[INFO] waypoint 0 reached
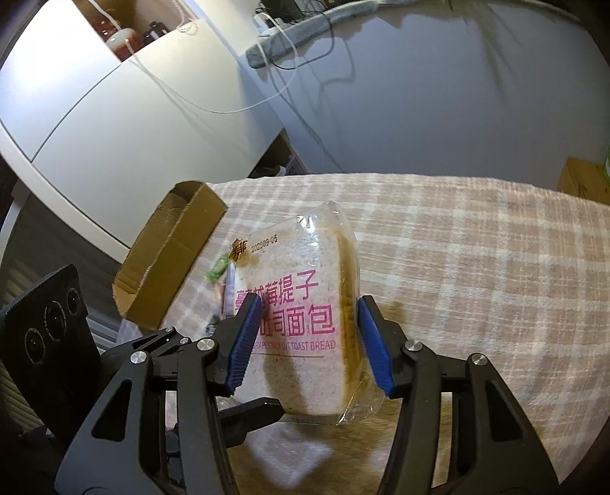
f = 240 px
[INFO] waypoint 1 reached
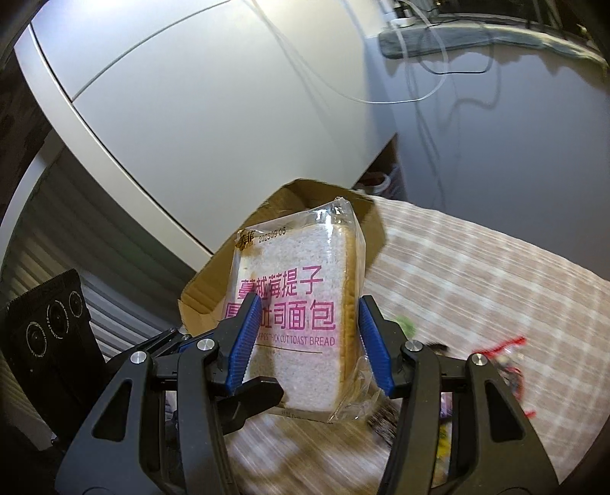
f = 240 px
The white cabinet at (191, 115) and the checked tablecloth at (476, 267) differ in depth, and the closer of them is the checked tablecloth.
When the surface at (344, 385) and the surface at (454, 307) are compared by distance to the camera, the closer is the surface at (344, 385).
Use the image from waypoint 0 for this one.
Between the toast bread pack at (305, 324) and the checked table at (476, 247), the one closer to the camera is the toast bread pack.
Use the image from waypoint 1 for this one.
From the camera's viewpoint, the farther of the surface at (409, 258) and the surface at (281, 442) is the surface at (409, 258).
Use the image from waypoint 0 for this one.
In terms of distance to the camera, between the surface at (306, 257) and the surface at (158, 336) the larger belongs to the surface at (158, 336).
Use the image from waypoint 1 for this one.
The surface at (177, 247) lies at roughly 33.2cm from the camera.
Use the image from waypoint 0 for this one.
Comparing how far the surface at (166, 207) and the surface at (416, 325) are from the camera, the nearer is the surface at (416, 325).
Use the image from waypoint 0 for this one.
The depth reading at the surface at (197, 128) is 53.0cm.
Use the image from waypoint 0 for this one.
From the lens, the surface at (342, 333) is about 9.3cm away.
